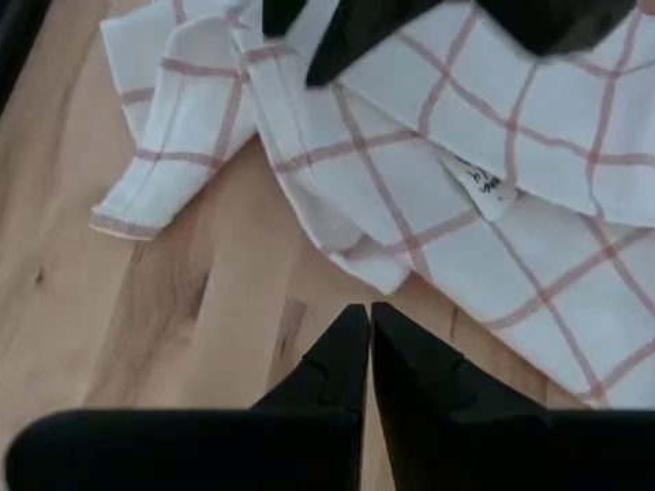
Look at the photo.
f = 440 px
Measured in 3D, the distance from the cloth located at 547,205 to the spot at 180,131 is 0.219 metres.
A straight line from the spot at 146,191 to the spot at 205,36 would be 0.092 metres long.
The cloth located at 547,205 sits 0.264 metres from the camera.
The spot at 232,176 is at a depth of 0.265 metres.
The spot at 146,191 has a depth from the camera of 0.239 metres.
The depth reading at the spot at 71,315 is 0.238 metres.
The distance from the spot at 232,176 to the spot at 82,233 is 0.090 metres.
